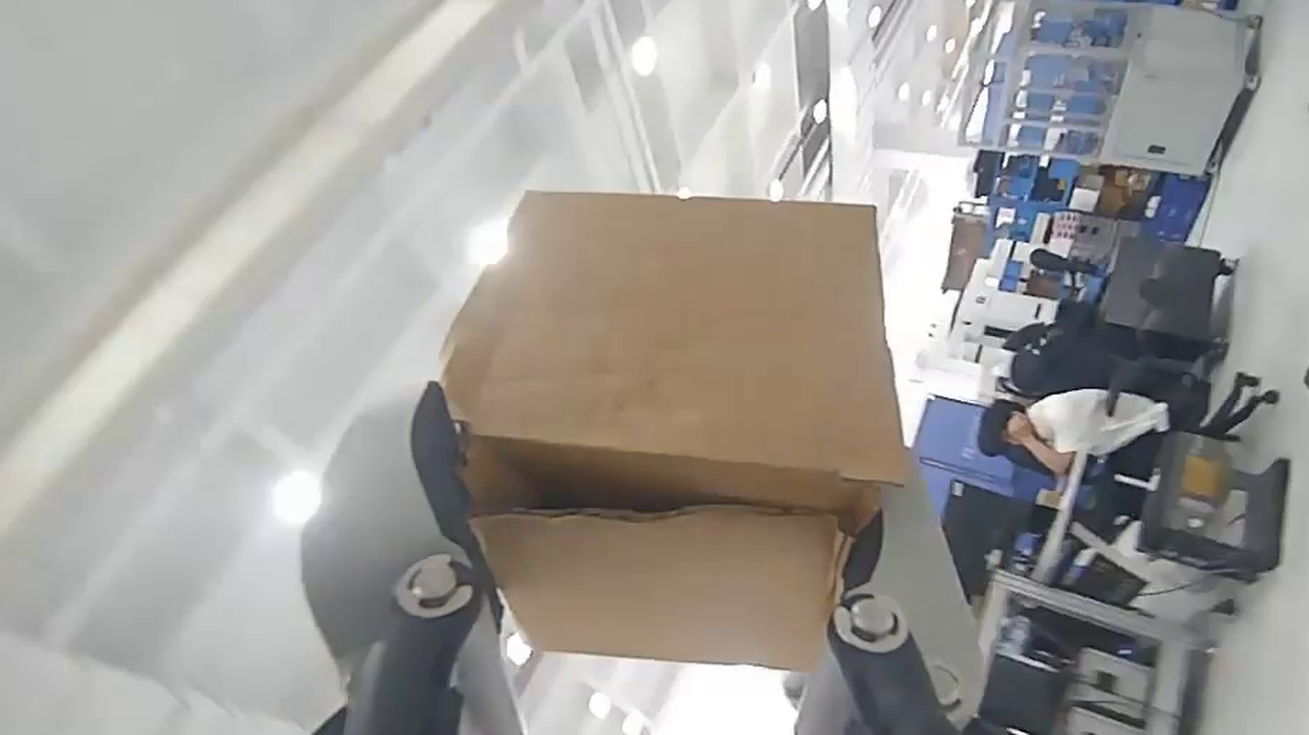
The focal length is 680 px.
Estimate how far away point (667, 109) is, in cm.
762.1
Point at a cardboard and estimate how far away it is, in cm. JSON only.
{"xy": [673, 396], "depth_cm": 11.0}
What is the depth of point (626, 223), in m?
0.144
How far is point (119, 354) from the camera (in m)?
4.565
